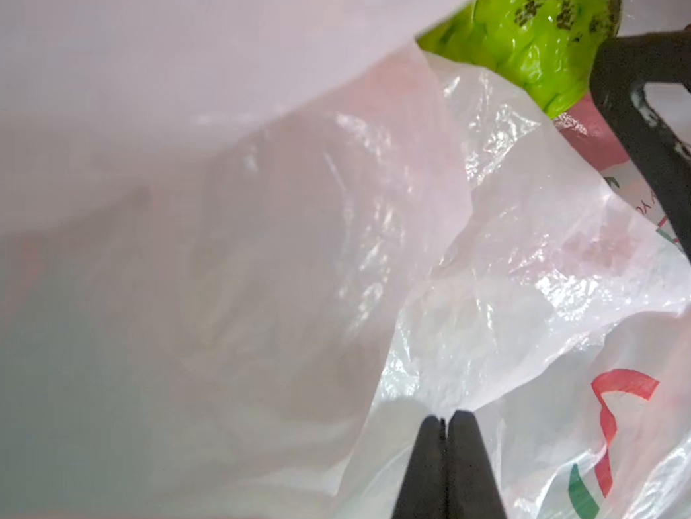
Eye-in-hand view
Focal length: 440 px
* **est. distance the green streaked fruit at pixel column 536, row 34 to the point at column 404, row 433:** 12.8 cm
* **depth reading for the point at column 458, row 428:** 8.8 cm
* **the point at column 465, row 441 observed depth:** 8.4 cm
